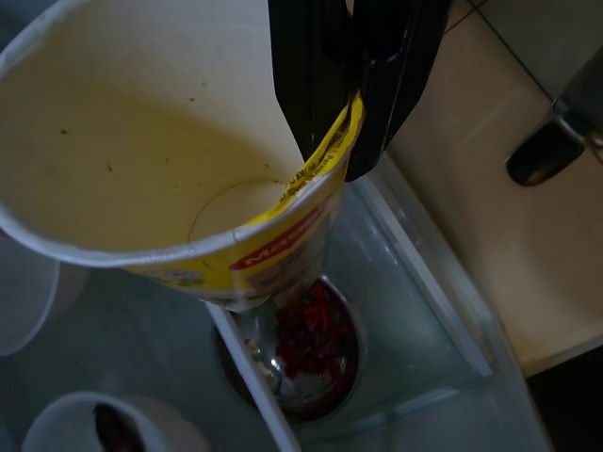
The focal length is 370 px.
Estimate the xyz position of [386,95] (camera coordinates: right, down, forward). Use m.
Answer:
(0.016, -0.026, 0.070)

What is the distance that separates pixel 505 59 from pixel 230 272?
749mm

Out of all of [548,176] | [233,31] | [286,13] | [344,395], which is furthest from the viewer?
[548,176]

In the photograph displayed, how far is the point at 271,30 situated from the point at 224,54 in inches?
1.81

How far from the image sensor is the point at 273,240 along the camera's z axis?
0.06 meters

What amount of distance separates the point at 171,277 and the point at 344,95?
0.153 ft

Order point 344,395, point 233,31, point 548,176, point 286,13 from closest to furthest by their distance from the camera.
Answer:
point 286,13 → point 233,31 → point 344,395 → point 548,176

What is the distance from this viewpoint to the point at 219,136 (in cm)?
13.3

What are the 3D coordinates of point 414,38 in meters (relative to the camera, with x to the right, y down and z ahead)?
(0.019, -0.032, 0.061)

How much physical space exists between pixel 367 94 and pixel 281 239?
32 mm

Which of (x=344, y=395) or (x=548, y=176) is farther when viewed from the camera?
(x=548, y=176)

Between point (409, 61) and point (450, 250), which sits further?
point (450, 250)

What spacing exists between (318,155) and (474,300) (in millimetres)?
648

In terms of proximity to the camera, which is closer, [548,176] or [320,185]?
[320,185]

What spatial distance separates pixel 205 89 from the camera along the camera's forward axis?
0.374 feet

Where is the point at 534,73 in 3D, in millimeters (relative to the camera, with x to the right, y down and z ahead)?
(393, -267, 622)

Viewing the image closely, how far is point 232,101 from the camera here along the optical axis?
120 millimetres

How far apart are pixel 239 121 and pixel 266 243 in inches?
3.07

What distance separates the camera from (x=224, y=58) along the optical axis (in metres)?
0.10

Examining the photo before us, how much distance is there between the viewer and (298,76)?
0.224 ft

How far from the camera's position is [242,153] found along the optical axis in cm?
14.4

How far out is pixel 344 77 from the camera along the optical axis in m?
0.07

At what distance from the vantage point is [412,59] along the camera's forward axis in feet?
0.21
